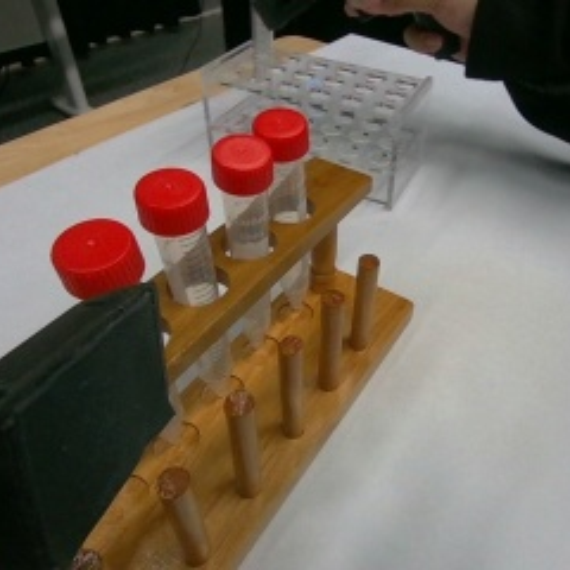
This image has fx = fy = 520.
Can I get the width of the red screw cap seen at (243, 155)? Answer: 19 millimetres.
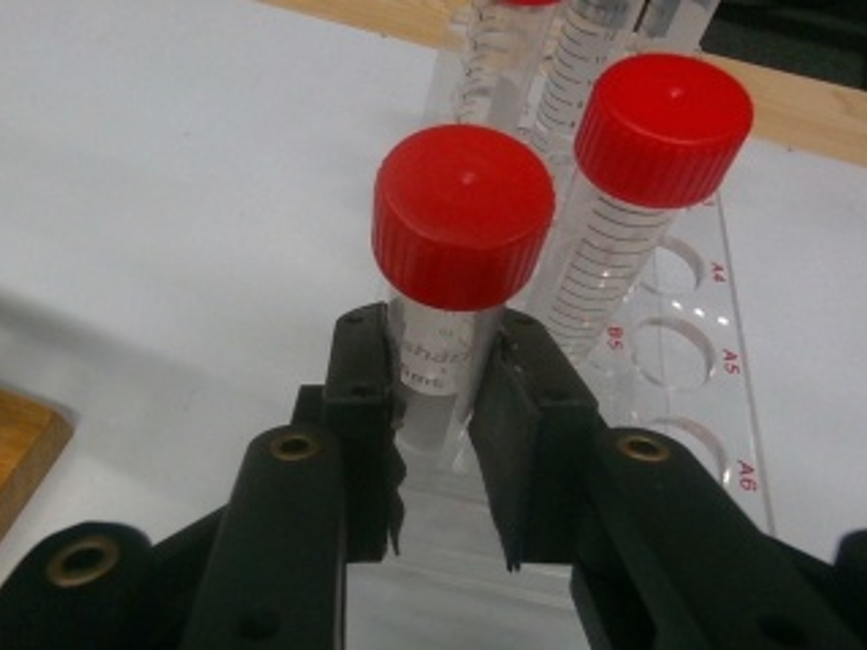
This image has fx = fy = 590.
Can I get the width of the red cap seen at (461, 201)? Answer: 17 millimetres.
